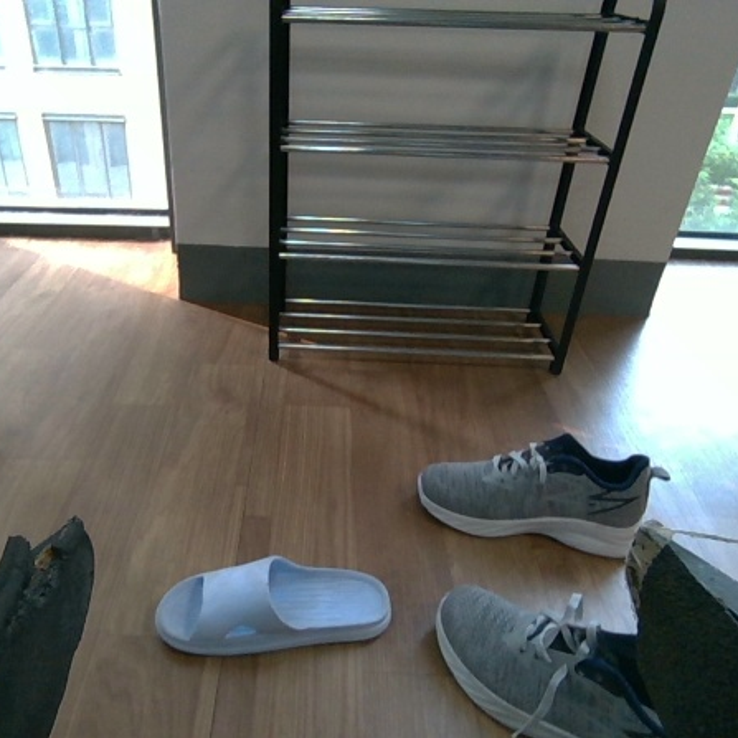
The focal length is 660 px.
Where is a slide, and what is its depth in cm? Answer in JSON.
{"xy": [271, 603], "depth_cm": 62.5}
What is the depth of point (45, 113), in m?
1.683
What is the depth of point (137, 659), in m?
0.653
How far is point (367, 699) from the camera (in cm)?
62.1
